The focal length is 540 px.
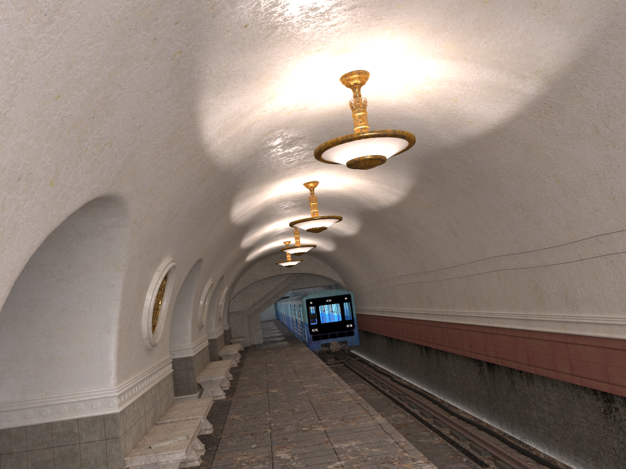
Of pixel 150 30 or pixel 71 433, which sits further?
pixel 71 433

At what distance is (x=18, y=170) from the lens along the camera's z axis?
2.71 m

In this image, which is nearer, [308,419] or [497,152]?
[497,152]

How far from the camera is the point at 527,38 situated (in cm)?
446

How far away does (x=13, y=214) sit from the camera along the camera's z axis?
284 cm

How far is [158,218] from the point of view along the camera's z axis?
5729mm

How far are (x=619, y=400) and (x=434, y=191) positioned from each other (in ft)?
13.1

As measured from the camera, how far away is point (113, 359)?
18.1 feet

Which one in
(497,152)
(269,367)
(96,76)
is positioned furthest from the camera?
(269,367)

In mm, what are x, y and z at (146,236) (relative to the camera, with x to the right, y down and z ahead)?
(-1732, 16, 5638)

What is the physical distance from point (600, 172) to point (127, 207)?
4624 millimetres

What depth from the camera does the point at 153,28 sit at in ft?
9.86

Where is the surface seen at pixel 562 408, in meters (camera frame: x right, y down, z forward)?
(3.62, 2.53, 7.85)

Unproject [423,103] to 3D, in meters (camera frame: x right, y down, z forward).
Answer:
(1.25, -1.48, 6.14)

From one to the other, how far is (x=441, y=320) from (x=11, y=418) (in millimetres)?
9178

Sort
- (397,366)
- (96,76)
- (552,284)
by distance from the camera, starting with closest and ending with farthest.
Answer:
1. (96,76)
2. (552,284)
3. (397,366)

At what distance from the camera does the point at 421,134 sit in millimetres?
7079

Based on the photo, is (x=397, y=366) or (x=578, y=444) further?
(x=397, y=366)

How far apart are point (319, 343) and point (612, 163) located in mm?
18040

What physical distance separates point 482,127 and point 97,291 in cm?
457

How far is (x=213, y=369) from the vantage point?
12587 mm

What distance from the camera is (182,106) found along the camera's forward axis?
4.17m

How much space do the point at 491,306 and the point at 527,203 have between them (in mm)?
3093
